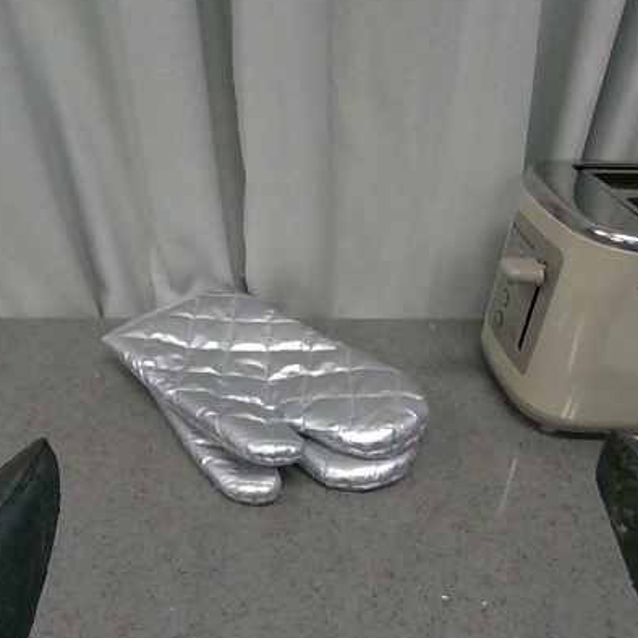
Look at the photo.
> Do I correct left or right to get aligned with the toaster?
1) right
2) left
1) right
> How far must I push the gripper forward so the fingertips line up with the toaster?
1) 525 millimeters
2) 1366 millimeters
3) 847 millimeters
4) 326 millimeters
4) 326 millimeters
